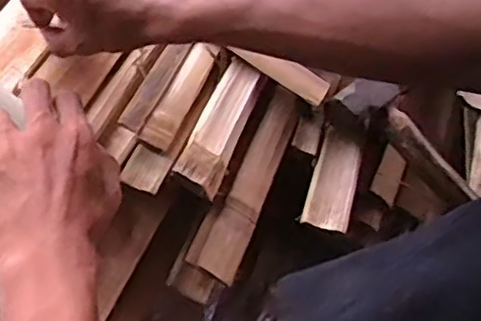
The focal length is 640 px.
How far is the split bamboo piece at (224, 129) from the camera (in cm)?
52.2
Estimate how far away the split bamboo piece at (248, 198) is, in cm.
53.2
